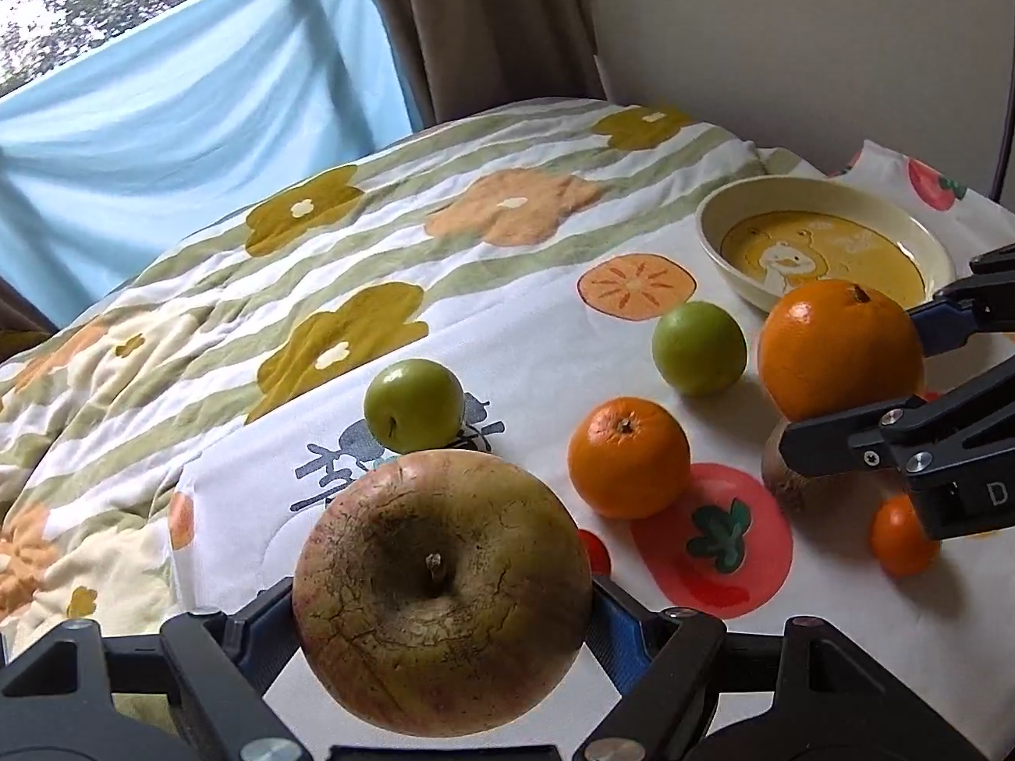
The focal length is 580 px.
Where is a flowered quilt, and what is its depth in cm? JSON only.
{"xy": [13, 499], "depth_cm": 78.0}
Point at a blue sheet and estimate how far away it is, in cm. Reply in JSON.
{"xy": [264, 83], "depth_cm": 125.8}
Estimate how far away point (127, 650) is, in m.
0.088
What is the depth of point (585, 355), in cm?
35.2
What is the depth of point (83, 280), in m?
1.350
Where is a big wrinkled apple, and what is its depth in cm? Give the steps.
Location: (442, 580)
Opposite edges: (297, 625), (587, 561)
Apparent span = √((587 - 297)² + (625 - 561)²) = 297 px
Actual span ≈ 6.4 cm
Depth = focal length · actual span / apparent span = 580 · 6.4 / 297 = 12.5 cm
